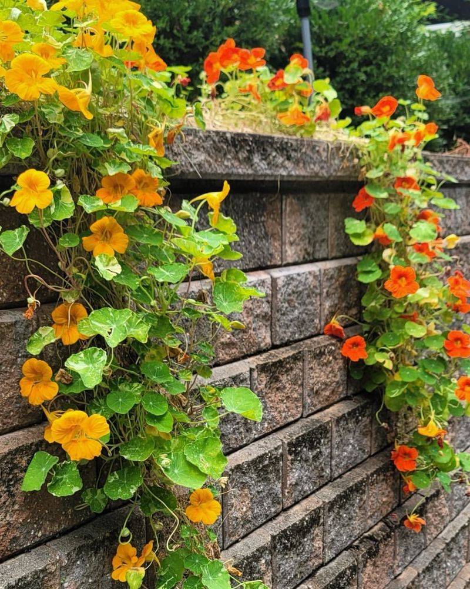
Looking at this photo, what's the depth of the rough textured block at (252,489)? No need to be exact. Answer: 115 cm
The light green leaf at (38,471) — how long is it? No need to be exact. Answer: 4 cm
Can I get the width of the red-orange flower at (402,281)? No need to be exact. Answer: 5 cm
I'm curious how wide the orange nasturtium flower at (80,434) is. No need to be exact. Answer: 6 cm
the lily-pad shaped leaf at (207,456) broader than 2 cm Answer: yes
